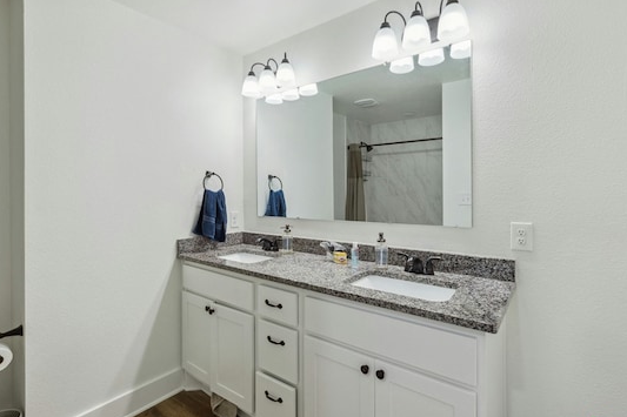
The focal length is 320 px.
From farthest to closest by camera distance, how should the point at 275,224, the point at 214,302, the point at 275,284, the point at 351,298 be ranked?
the point at 275,224 → the point at 214,302 → the point at 275,284 → the point at 351,298

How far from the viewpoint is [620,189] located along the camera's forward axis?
1.17 meters

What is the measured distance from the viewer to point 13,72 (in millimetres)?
1555

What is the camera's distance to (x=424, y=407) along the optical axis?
1.10 m

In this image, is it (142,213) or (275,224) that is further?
(275,224)

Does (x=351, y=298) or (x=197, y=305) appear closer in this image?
(x=351, y=298)

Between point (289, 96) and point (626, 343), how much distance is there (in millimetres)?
2008

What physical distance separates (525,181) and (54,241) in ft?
7.02

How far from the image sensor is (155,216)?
1.92 meters

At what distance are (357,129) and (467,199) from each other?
0.71 meters

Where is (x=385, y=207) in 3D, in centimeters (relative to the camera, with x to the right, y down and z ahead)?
(39, -1, 175)

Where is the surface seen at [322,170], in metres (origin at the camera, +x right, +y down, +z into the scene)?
(0.06, -0.24, 2.02)

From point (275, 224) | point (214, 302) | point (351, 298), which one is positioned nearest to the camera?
point (351, 298)

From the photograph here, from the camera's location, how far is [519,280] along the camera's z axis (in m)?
1.37

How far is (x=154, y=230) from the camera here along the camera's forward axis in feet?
6.31

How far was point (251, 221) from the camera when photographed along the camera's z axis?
238cm

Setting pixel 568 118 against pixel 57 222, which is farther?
pixel 57 222

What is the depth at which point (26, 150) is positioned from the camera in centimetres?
144

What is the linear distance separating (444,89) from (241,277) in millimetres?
1354

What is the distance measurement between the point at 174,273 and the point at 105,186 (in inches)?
26.1

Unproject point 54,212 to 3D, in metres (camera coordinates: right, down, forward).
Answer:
(-1.23, 0.02, 1.54)

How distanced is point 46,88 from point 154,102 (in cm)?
51

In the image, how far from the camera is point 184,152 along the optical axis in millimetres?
2046
